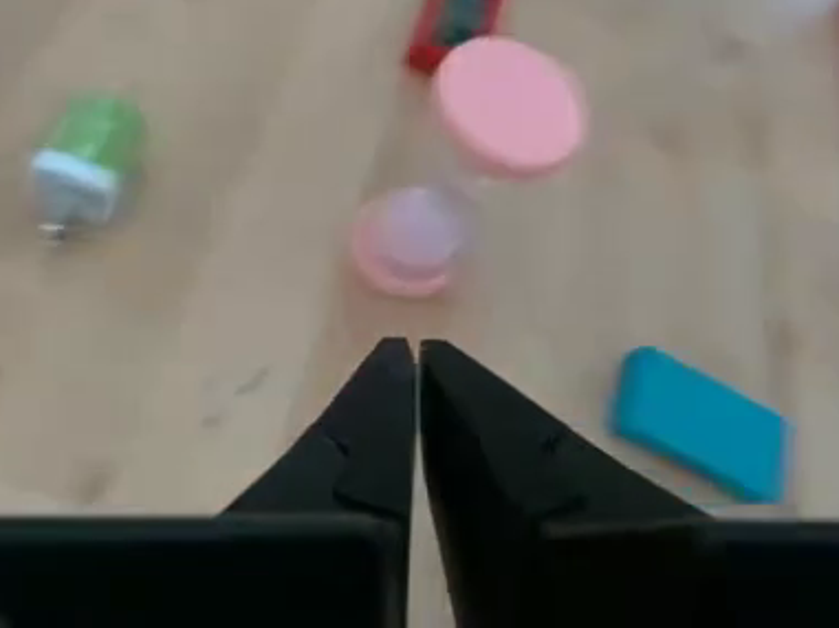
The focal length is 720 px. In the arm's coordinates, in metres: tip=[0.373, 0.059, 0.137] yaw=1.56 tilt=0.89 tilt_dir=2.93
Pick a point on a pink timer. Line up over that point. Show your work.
Pink timer: at (472, 166)
Spot straight below the gripper: (273, 511)
Offset right in the picture ≈ 0.035 m
Offset up in the picture ≈ 0.075 m
Picture right, in the arm's axes = (cos(yaw), sin(yaw)) = (cos(1.56), sin(1.56)) = (0.011, 1.000)
Picture up, in the arm's axes = (-sin(yaw), cos(yaw)) = (-1.000, 0.011)
Move = offset right * picture right + offset up * picture up = 0.035 * (0.011, 1.000) + 0.075 * (-1.000, 0.011) = (-0.075, 0.036) m
Target = tip + move = (0.373, 0.059) + (-0.075, 0.036) = (0.298, 0.095) m
Length of the move = sqrt((-0.075)^2 + 0.036^2) = 0.083 m
Lined up to begin with (within 0.02 m)? 0.083 >= 0.02, so no
